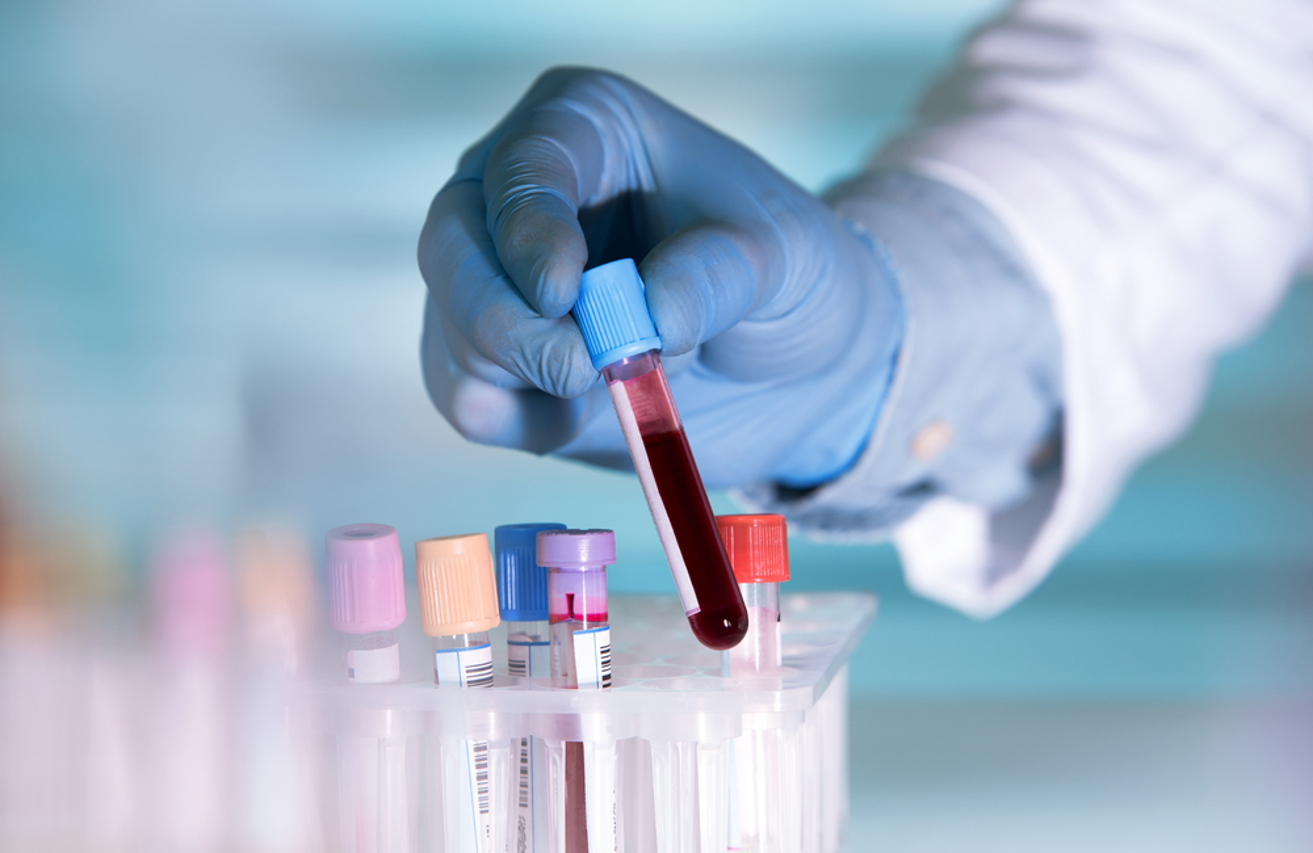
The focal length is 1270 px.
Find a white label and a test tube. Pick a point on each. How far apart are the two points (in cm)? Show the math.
White label: pixel (654, 498), depth ≈ 24.0 cm
Test tube: pixel (661, 448), depth ≈ 24.2 cm
Gap in the image plane ≈ 0.9 cm
Depth gap = 24.2 - 24.0 = 0.2 cm
Straight-line distance = √(gap in the image plane² + depth gap²) = √(0.9² + 0.2²) = 0.9 cm
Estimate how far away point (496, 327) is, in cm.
24.8
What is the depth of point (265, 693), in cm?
26.9
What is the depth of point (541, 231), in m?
0.240
